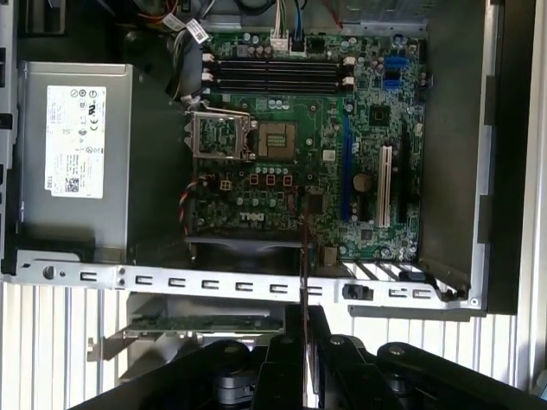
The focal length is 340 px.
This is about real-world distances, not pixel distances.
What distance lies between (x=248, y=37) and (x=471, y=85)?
222 millimetres

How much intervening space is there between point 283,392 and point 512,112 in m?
0.222

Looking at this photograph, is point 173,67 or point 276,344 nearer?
point 276,344

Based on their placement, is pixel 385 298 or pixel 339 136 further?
pixel 339 136

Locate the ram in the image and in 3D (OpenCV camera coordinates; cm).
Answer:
[278,85], at (0.6, -12.7, 36.6)

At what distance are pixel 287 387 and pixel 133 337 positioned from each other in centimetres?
29.7

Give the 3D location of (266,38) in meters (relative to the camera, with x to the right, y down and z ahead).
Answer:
(-0.007, -0.181, 0.370)

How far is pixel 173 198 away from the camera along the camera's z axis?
1.068 ft

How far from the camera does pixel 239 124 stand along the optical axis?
36.6 centimetres

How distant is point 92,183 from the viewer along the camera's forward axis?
0.780 feet

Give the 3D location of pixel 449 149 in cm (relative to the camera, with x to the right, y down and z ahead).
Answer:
(16.0, -5.0, 30.8)

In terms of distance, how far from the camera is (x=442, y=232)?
31.5cm

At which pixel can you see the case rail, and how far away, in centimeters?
(170, 280), 22.0 centimeters

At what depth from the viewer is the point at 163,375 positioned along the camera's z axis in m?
0.094

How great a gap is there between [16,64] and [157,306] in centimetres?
25.6

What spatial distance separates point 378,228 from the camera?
0.368 m

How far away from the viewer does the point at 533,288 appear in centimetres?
37.5

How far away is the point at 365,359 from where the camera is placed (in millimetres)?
109

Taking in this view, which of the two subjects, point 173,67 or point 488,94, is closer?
point 488,94

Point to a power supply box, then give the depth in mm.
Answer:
[76,144], 238 mm
